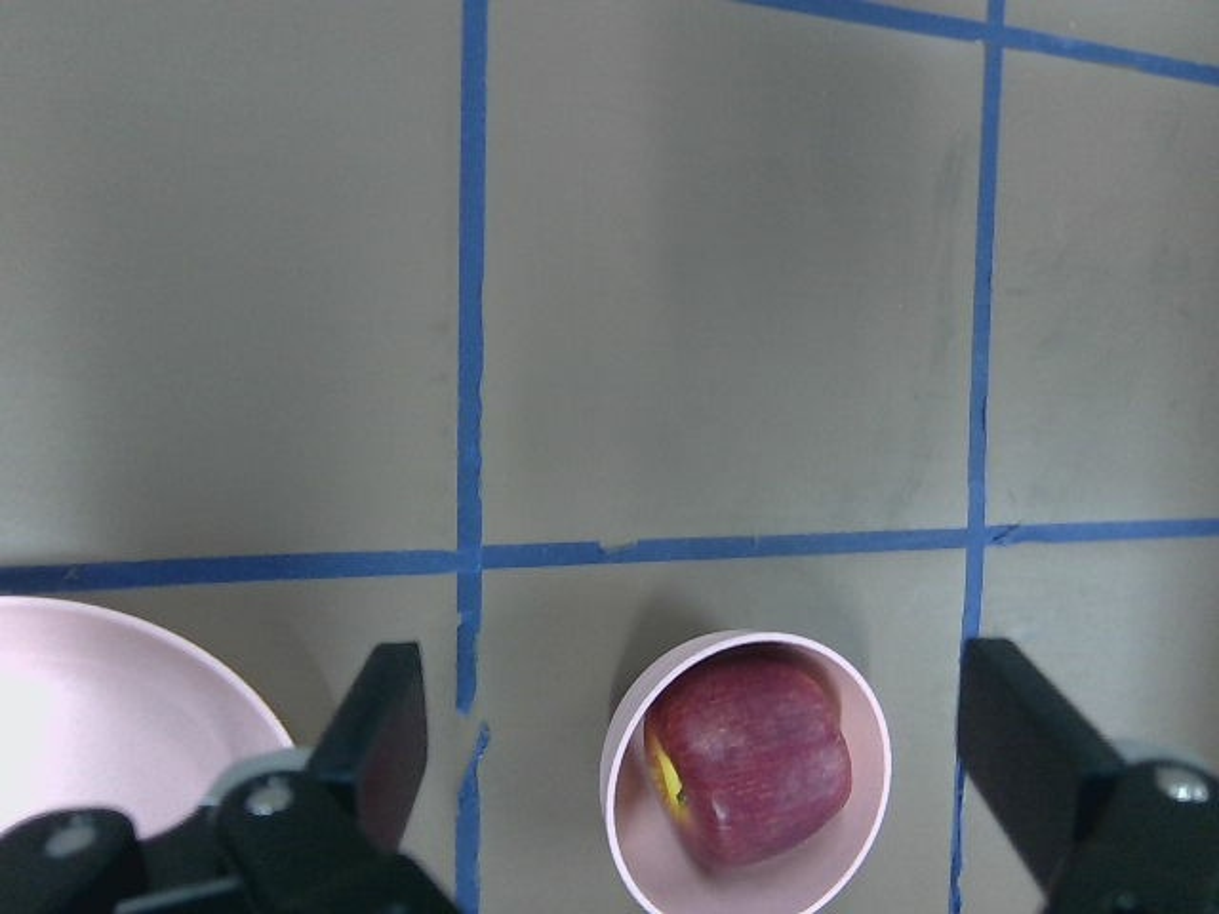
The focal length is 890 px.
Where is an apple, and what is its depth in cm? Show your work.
Position in the image: (747, 753)
Opposite edges: (703, 663), (793, 844)
Size in the image = sqrt((793 - 703)**2 + (844 - 663)**2) = 202 px
Real size ~ 7.5 cm
Depth = focal length * real size / size in the image = 890 * 7.5 / 202 = 33.0 cm
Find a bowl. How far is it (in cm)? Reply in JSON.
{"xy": [797, 880], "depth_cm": 36.7}
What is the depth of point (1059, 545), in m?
0.45
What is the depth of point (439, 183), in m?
0.34
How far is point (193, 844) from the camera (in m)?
0.10
